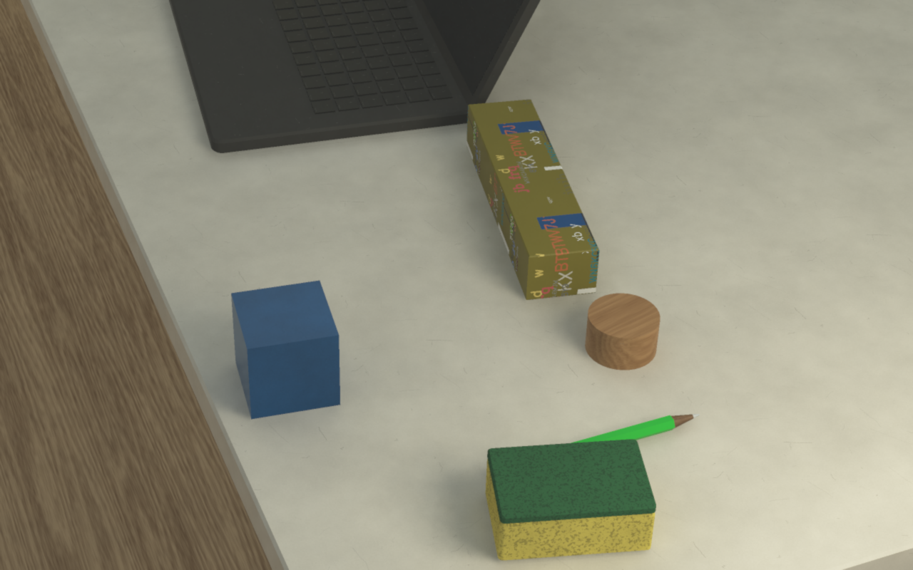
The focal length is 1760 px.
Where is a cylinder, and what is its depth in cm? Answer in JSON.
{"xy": [622, 331], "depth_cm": 114.7}
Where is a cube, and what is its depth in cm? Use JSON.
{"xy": [286, 349], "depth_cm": 108.5}
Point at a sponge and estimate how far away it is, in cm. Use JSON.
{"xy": [569, 499], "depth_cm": 100.9}
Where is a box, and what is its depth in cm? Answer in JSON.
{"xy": [531, 200], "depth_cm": 124.4}
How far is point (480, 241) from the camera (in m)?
1.268
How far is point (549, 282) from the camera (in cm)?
120.9
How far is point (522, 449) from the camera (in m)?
1.041
